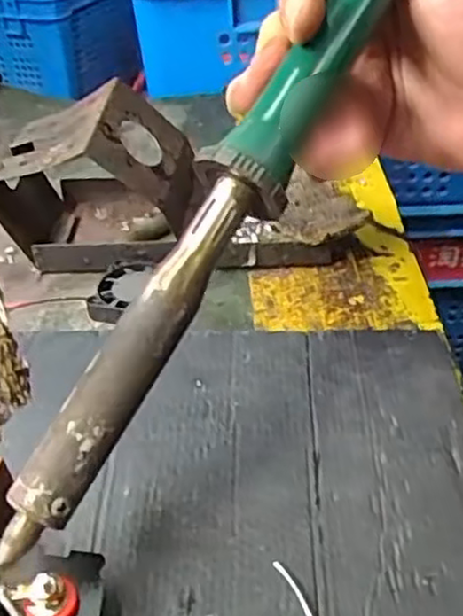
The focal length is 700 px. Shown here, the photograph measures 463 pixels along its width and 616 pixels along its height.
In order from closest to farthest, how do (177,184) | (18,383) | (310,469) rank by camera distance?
1. (18,383)
2. (310,469)
3. (177,184)

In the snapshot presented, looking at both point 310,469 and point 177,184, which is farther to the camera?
point 177,184

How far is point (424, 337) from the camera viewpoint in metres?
0.328

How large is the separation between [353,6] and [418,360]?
0.496 ft

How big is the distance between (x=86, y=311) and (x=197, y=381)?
0.081 m

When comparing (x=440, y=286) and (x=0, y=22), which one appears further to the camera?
(x=0, y=22)

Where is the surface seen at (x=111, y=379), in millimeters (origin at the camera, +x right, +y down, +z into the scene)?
(-36, 22, 213)

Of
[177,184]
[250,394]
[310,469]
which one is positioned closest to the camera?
[310,469]

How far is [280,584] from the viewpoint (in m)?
0.239

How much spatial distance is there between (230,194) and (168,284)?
36 mm

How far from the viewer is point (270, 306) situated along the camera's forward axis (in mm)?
360

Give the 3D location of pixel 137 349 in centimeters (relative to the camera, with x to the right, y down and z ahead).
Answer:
(-2.9, 1.3, 21.6)

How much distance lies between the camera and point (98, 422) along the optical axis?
0.692ft

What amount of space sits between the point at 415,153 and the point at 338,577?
17.2 centimetres

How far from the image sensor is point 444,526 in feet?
0.826

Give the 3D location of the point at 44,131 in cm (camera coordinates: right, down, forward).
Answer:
(-10.2, -9.6, 38.9)

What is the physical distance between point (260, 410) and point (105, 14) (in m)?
1.252

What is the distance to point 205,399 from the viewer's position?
0.307 meters

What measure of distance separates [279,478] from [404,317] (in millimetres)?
115

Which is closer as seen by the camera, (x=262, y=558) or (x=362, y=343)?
(x=262, y=558)

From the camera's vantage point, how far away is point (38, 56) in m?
1.357

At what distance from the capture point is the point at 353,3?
247 millimetres

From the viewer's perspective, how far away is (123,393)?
8.43 inches
